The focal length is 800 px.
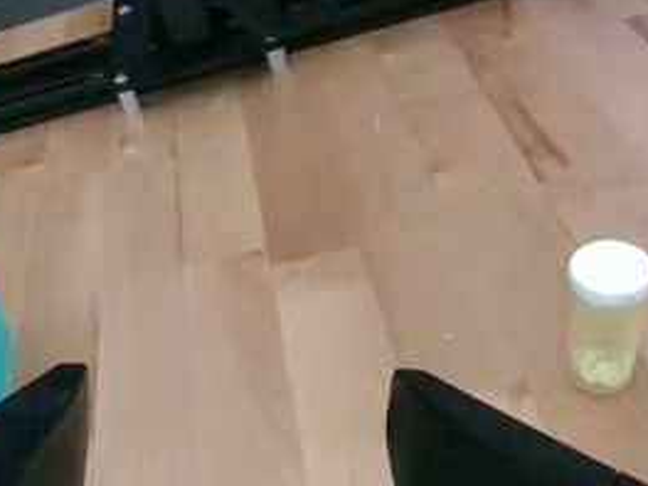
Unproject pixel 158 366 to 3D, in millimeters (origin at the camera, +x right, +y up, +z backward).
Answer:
(-81, -60, -381)

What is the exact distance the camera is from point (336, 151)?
0.481 m

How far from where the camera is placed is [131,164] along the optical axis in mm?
507

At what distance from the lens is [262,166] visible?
1.587 feet

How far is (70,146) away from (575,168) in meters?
0.318

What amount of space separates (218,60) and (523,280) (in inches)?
10.46

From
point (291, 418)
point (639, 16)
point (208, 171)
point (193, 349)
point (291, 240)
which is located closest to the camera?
point (291, 418)

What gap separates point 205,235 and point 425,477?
0.360 meters

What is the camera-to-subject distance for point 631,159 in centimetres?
43.4

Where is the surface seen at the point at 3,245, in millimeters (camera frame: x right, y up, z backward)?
(-199, -1, -470)

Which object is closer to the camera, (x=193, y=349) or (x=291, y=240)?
(x=193, y=349)

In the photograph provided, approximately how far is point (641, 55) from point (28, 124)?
40.1 centimetres

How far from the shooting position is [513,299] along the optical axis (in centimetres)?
37.9

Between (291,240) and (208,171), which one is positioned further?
(208,171)

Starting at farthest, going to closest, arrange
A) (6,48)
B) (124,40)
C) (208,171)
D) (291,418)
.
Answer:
1. (6,48)
2. (124,40)
3. (208,171)
4. (291,418)

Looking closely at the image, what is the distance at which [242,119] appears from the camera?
0.522 metres

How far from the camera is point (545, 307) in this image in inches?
14.69

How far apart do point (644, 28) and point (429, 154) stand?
0.159 meters

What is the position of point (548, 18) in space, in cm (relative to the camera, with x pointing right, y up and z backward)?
(13.7, 14.1, -54.4)

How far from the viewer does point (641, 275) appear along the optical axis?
11.81 inches

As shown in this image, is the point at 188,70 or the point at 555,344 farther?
the point at 188,70

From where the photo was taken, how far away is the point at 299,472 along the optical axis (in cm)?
32.9

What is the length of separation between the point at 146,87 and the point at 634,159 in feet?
1.003
